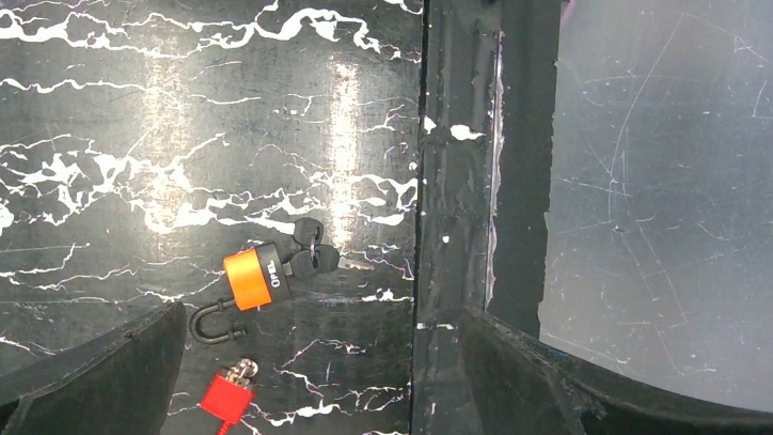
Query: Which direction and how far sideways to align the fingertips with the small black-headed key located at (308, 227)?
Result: 1.3 cm to the left.
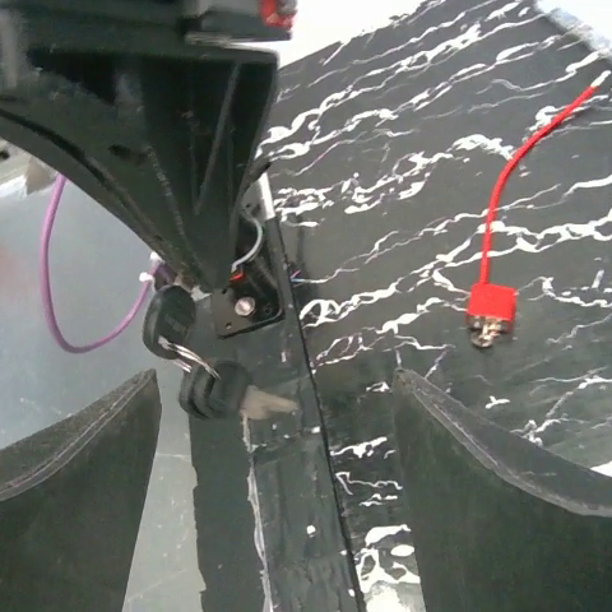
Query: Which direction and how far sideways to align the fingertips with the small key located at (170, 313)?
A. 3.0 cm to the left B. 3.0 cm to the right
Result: A
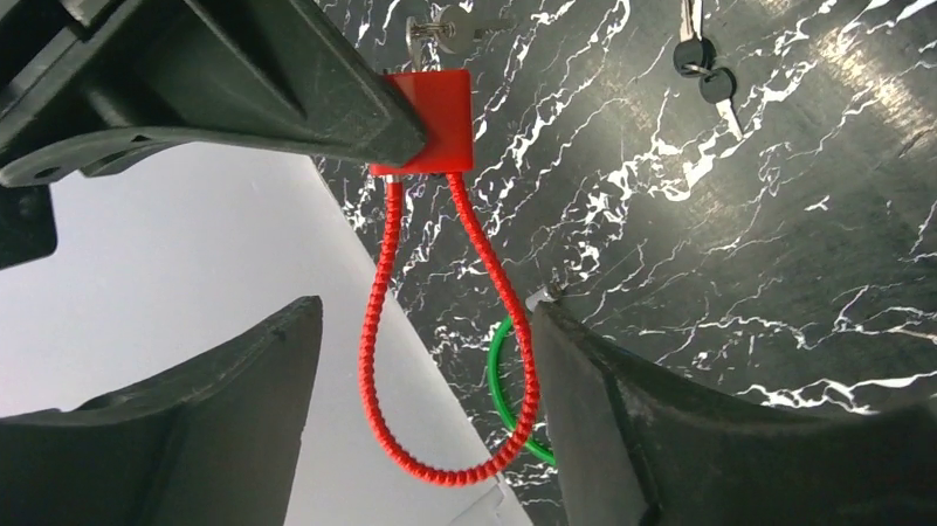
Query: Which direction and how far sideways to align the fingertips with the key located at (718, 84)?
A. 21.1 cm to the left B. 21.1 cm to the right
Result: B
